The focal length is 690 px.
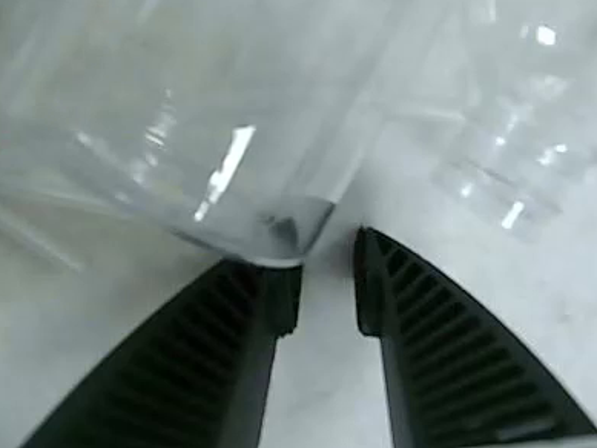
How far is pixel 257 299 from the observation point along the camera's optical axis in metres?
0.118

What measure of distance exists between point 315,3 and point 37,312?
3.47 inches

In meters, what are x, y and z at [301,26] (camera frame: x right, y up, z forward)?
(0.001, 0.042, 0.144)

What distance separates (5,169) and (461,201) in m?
0.098

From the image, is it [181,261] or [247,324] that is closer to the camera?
[247,324]

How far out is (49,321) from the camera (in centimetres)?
15.6

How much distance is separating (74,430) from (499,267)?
103 millimetres

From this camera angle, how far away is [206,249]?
0.489ft

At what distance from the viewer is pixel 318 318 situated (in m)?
0.162

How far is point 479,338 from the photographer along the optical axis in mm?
105

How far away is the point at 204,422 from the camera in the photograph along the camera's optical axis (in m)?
0.093

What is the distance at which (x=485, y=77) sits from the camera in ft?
0.495

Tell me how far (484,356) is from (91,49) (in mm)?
97

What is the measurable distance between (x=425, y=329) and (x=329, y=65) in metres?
0.065

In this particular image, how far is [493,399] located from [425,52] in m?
0.083

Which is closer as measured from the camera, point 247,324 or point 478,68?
point 247,324

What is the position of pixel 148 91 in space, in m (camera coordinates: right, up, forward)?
(-0.031, 0.028, 0.146)

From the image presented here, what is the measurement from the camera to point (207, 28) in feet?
0.470

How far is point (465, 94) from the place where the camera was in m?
0.152

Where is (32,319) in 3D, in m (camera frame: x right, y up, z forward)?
(-0.056, -0.020, 0.156)

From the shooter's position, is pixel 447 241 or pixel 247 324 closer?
pixel 247 324
